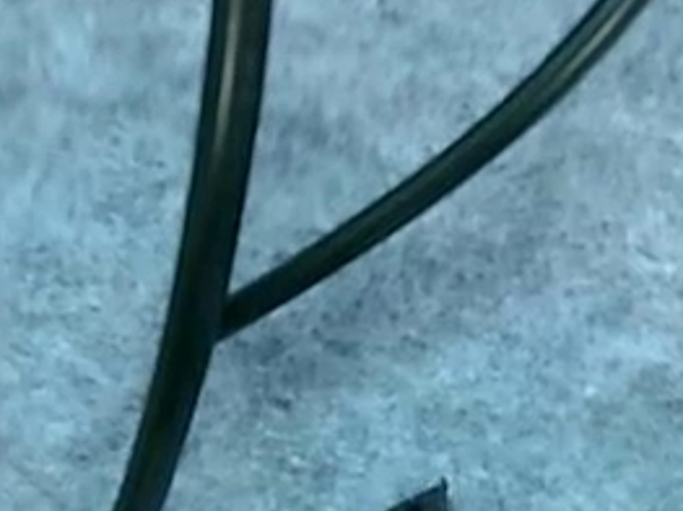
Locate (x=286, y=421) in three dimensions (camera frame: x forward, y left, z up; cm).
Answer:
(11.8, 0.5, -1.7)

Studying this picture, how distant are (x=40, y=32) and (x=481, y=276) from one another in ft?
0.153

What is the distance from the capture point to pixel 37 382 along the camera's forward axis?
0.122 meters

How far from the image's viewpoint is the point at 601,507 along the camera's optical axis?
0.114 m

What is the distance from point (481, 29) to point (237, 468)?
5.0 cm

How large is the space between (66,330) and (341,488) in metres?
0.031

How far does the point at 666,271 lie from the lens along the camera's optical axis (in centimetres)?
10.9

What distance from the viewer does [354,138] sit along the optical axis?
11.2cm

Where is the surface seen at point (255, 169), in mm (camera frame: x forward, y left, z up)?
(114, 8, 8)

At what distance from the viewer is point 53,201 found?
0.389 ft

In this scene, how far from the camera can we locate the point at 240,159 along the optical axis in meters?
0.103

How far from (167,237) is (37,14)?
23 millimetres

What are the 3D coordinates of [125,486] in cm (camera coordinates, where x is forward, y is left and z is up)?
(11.7, 2.1, -2.3)

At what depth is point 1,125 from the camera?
11.8 cm

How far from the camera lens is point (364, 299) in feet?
0.376

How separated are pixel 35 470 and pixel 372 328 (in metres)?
0.038

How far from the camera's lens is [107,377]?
12.1cm
